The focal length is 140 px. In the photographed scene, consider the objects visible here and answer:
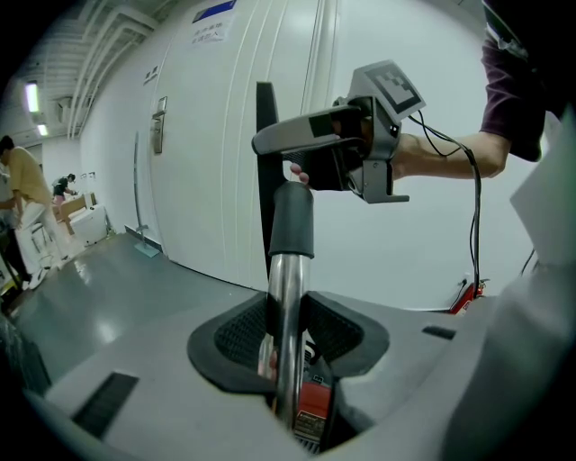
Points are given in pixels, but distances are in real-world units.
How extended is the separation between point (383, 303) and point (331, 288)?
0.381m

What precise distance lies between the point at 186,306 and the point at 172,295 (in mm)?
148

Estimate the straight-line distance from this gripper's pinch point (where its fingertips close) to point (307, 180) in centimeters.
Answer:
14.4

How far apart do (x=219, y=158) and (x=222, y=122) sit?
0.162m

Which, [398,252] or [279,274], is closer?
[279,274]

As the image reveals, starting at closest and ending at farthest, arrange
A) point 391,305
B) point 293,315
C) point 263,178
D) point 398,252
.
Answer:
point 293,315
point 263,178
point 398,252
point 391,305

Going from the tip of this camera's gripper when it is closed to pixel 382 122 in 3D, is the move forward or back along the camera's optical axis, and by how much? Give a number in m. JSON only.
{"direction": "back", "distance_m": 0.021}

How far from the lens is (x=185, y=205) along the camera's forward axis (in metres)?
0.663

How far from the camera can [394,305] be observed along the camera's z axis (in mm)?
668

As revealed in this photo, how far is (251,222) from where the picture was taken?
0.629m

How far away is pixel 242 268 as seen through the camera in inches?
29.83

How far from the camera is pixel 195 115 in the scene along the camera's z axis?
460mm

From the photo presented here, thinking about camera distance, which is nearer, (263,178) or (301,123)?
(301,123)

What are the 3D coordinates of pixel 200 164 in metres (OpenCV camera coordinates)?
(-0.426, -0.315, 0.557)

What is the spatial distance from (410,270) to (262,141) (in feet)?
2.874

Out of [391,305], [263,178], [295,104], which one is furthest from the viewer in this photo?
[391,305]

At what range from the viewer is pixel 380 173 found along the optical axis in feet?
0.416

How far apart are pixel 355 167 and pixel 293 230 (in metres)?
0.106

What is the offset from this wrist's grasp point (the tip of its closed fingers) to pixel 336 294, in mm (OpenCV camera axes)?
(262, 316, 587)

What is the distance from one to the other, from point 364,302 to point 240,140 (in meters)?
1.049

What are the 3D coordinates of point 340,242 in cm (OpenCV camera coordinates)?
(23.5, 6.1, 58.5)

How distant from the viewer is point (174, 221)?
2.390ft

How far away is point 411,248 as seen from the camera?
526 millimetres

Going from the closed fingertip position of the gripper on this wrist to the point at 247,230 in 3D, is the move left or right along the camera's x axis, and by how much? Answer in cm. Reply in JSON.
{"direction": "left", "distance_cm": 20.9}

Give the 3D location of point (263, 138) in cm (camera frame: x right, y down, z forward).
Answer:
(-2.4, -8.8, 11.6)

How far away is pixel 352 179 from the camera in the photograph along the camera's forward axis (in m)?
0.142
